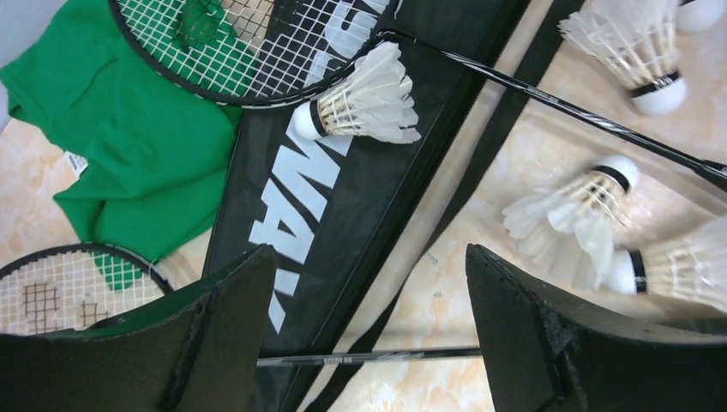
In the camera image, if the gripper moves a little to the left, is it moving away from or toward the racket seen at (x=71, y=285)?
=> Toward.
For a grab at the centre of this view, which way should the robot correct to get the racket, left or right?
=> Left.
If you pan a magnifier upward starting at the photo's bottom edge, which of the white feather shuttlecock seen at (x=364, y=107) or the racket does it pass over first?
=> The racket.
